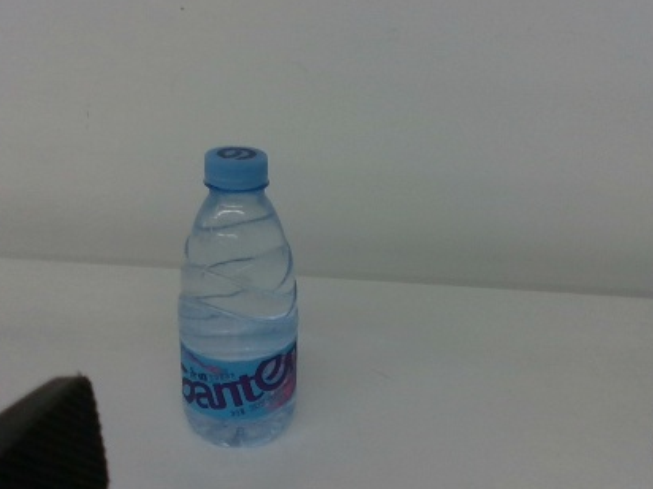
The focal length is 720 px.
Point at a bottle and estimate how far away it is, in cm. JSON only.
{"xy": [238, 284], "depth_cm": 36.2}
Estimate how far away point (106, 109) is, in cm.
60.4
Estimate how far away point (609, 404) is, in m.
0.472
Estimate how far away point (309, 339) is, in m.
0.517
